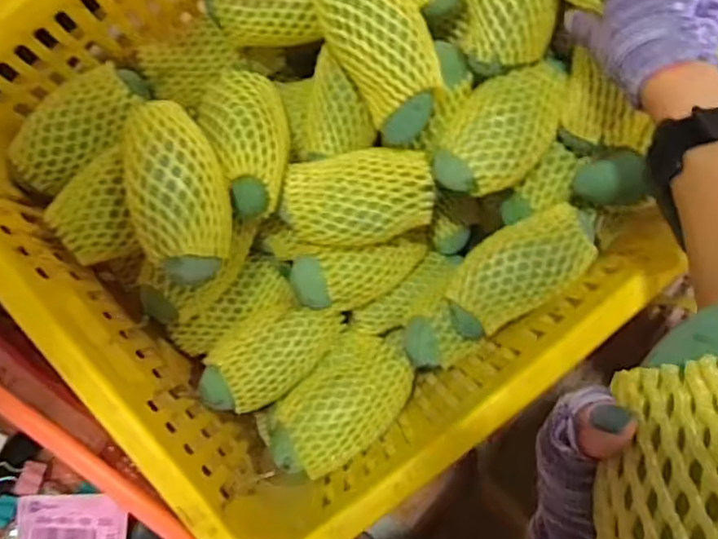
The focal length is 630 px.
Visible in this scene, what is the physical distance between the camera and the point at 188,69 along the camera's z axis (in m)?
0.554

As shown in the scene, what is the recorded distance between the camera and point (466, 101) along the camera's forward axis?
0.513 m

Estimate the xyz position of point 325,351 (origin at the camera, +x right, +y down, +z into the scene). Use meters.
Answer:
(-0.030, 0.074, 0.568)

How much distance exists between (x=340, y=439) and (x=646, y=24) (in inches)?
14.16

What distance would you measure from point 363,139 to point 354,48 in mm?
87

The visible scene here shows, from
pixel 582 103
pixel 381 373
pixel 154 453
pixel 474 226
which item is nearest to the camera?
pixel 154 453

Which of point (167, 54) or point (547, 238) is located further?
point (167, 54)

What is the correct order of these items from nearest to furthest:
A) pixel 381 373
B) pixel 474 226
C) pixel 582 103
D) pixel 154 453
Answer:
pixel 154 453, pixel 582 103, pixel 381 373, pixel 474 226

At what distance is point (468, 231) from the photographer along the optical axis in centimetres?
60.2

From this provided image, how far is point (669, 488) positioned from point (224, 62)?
0.494 meters

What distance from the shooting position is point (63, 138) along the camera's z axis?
1.664 ft

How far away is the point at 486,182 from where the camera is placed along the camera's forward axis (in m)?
0.476

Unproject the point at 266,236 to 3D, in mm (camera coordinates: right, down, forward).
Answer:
(-81, -29, 560)

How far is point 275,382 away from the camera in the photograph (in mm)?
531

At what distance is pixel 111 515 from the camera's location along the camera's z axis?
512 mm

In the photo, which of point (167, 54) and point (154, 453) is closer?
point (154, 453)

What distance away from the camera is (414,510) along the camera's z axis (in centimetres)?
71.9

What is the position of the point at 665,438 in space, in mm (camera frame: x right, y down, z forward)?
(92, 51, 187)

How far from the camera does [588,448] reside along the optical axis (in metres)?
0.201

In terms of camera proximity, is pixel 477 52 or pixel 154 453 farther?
pixel 477 52

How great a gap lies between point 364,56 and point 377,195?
0.337 ft

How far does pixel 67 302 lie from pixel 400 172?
0.259m

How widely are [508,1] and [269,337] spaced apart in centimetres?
32.2
